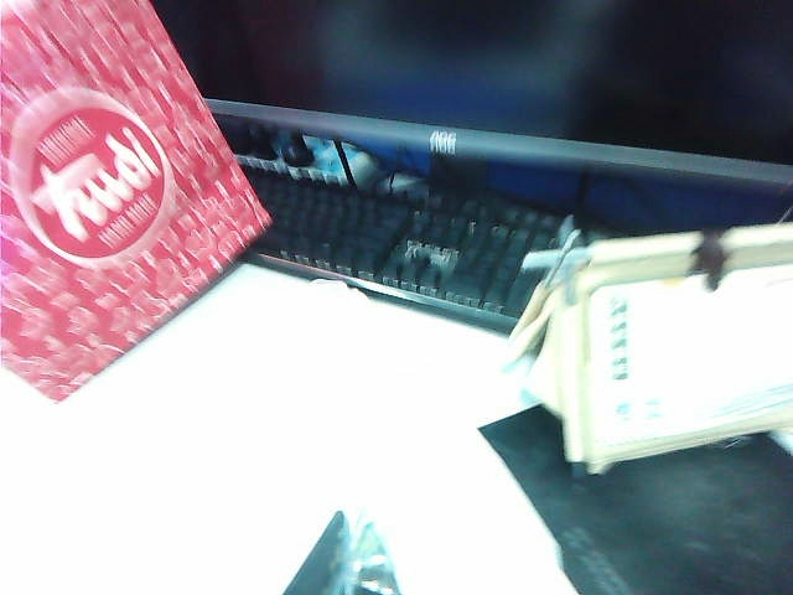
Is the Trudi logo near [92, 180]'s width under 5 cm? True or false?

false

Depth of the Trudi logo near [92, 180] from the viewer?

Somewhere near 0.40 m.

